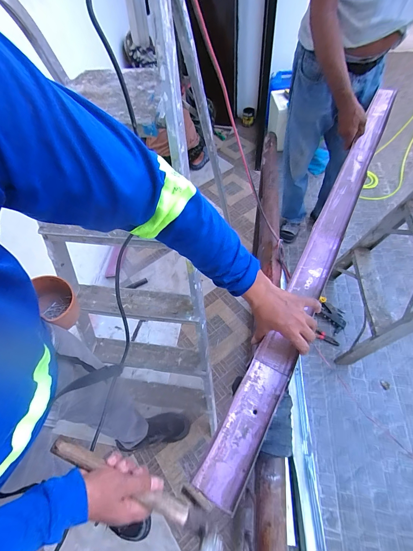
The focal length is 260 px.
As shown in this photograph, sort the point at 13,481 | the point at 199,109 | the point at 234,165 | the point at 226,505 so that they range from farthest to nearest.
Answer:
the point at 234,165, the point at 199,109, the point at 13,481, the point at 226,505

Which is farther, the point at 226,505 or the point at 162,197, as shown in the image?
the point at 226,505

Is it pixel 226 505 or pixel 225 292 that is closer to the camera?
pixel 226 505

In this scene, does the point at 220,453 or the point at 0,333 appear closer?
the point at 0,333

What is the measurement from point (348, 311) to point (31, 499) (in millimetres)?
1491

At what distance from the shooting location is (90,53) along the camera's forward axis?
1.136 metres

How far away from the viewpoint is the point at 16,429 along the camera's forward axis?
0.907ft

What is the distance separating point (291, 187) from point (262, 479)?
150.6 cm

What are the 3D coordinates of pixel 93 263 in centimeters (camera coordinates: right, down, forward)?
(-75.1, -8.0, 174.0)

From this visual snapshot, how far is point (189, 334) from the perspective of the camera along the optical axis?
1.414 meters

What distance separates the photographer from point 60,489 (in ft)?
1.100

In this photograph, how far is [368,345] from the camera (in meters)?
1.068

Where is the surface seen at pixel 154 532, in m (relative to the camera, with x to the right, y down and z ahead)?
(-0.194, 0.952, 0.969)

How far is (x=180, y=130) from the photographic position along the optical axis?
0.461 m

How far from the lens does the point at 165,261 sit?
171.1cm

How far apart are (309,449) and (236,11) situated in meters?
2.763

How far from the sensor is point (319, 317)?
139.1cm

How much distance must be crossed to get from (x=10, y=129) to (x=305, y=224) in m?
1.866

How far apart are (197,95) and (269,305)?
20.48 inches

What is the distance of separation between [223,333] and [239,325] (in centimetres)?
10.2

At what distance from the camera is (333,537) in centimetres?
91.9

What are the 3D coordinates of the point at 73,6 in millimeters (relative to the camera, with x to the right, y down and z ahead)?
(-530, -1075, 1044)

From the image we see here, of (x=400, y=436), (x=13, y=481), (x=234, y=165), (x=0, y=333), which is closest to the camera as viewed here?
(x=0, y=333)
